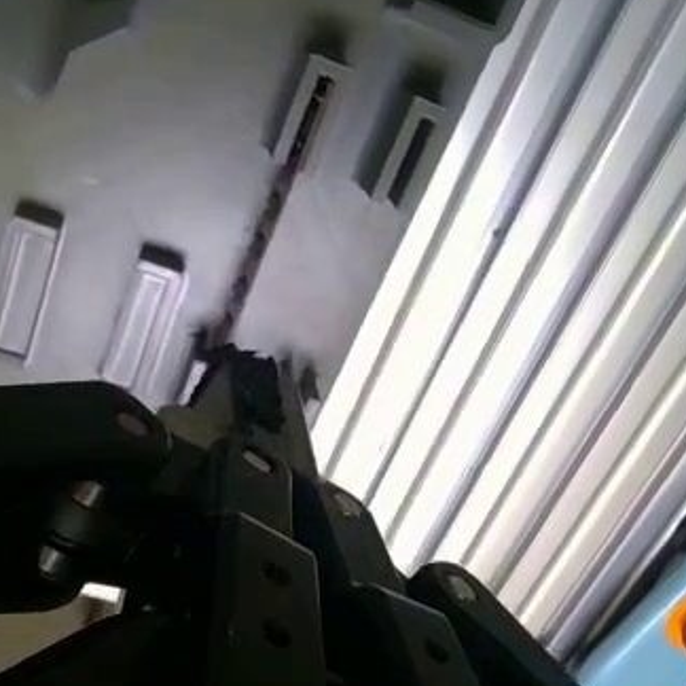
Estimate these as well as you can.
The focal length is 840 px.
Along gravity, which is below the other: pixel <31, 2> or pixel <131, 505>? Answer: Pixel <31, 2> is lower.
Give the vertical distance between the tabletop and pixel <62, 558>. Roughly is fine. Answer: Its height is 22 cm.
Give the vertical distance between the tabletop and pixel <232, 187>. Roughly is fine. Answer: It's 0 cm up.
